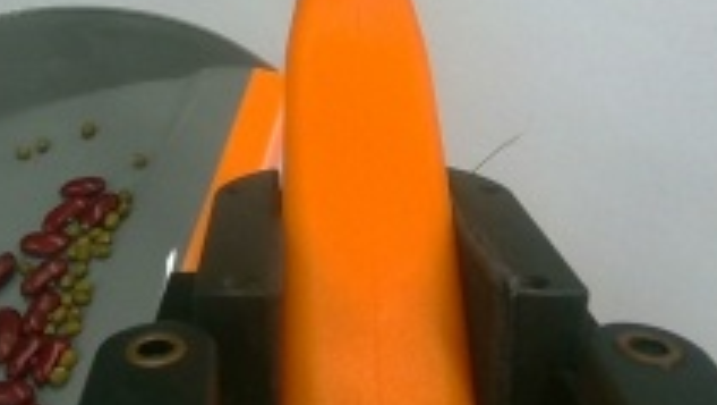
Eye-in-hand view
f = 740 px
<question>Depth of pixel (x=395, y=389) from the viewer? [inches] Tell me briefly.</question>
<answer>Close to 3.2 in.</answer>
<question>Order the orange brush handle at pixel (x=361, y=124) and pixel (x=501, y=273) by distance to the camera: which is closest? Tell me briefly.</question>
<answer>Pixel (x=501, y=273) is closer to the camera.</answer>
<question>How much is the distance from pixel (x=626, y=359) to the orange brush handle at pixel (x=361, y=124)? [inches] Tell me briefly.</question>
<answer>Best guess: 1.8 in.</answer>
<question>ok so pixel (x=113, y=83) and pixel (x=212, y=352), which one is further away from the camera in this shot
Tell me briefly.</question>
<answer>Pixel (x=113, y=83) is further away.</answer>
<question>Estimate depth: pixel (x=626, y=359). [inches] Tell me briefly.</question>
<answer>Around 2.8 in.</answer>
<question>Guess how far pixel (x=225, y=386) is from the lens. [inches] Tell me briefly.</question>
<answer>Somewhere near 3.0 in.</answer>
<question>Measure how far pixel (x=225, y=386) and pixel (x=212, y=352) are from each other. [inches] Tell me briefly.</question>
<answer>About 0.3 in, straight-line.</answer>
